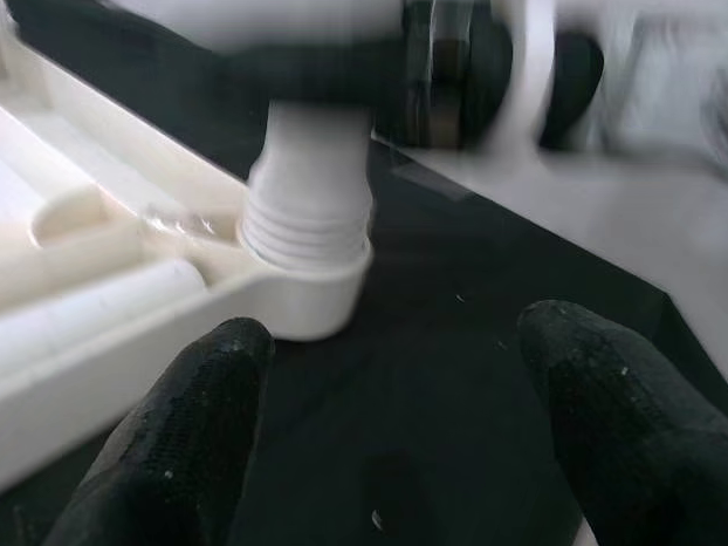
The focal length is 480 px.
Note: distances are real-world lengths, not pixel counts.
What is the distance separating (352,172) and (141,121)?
0.561ft

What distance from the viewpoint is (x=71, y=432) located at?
152mm

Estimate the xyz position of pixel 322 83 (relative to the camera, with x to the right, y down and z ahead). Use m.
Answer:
(-0.012, -0.056, 0.141)

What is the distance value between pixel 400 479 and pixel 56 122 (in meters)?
0.33

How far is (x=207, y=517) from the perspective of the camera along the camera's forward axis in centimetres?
6.4

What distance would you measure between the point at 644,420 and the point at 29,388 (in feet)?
0.48

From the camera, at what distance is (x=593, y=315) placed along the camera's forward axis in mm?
84

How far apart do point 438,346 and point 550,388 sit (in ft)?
0.51

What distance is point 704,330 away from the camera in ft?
1.02

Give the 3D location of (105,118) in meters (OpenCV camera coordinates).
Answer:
(-0.162, -0.097, 0.301)

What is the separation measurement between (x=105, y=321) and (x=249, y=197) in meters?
0.07

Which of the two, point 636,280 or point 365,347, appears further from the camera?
point 636,280

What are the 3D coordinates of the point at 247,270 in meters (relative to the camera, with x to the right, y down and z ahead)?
(-0.046, -0.001, 0.192)

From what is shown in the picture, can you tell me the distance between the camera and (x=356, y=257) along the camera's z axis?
20.4 centimetres

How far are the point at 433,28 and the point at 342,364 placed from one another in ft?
0.46

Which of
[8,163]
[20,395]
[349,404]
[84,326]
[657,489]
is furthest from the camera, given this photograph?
[8,163]

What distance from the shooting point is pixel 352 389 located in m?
0.21

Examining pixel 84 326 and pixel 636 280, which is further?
pixel 636 280

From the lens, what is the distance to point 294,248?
0.612 ft

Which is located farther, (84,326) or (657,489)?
(84,326)

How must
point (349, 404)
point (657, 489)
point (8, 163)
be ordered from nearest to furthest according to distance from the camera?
point (657, 489) → point (349, 404) → point (8, 163)

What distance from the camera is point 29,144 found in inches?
9.71

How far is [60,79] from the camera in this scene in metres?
0.32
